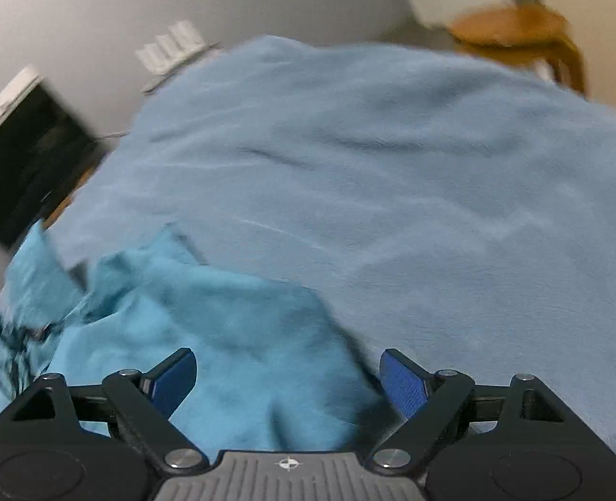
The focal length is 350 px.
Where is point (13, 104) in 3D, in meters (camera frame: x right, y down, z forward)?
(-1.453, -0.767, 1.203)

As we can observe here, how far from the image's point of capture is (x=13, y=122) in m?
1.127

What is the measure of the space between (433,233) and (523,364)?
12.6 centimetres

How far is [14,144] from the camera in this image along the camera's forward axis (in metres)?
1.173

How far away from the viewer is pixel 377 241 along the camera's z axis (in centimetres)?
28.7

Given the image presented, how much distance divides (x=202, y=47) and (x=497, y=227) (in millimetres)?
1730

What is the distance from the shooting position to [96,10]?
1.197 metres

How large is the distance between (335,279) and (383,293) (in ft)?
0.146

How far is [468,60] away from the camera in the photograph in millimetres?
332

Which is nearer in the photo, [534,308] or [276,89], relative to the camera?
[534,308]

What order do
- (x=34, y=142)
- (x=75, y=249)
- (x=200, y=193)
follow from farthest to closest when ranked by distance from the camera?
(x=34, y=142) > (x=75, y=249) > (x=200, y=193)

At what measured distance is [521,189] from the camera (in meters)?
0.234

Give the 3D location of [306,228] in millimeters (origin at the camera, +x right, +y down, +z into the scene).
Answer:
(-2, -21, 332)

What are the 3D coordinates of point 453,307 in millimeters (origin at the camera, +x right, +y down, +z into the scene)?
(93, 35, 212)

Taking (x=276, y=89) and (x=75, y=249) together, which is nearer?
(x=276, y=89)

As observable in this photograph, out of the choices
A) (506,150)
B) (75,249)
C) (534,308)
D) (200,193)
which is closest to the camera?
(534,308)

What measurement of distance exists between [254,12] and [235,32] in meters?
0.160

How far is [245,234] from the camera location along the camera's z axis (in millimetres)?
355

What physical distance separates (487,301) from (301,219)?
193 millimetres

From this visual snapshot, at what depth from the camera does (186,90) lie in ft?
2.263

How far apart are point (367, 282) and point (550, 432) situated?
8.31 inches

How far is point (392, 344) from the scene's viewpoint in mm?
218
